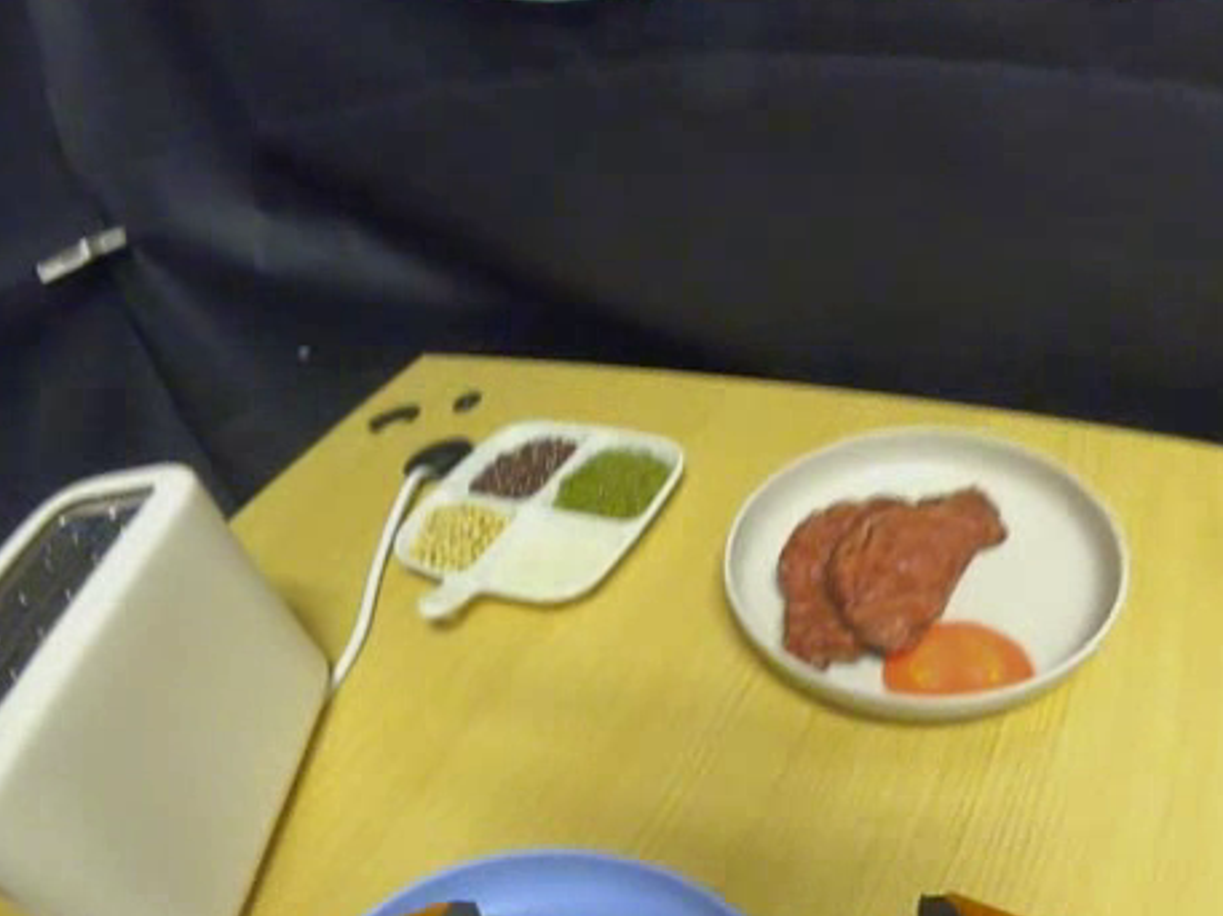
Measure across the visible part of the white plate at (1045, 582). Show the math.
Physical size ≈ 20.8 cm
Edges: (726, 559), (1124, 587)
Apparent size = √((1124 - 726)² + (587 - 559)²) = 399 px
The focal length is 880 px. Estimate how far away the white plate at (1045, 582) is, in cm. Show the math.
Distance = focal length × physical size / apparent size = 880 × 20.8 / 399 = 45.9 cm
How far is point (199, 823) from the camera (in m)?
0.313
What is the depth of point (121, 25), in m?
0.564
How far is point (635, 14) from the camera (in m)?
0.462
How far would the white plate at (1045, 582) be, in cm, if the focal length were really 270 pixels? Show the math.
Distance = focal length × physical size / apparent size = 270 × 20.8 / 399 = 14.1 cm
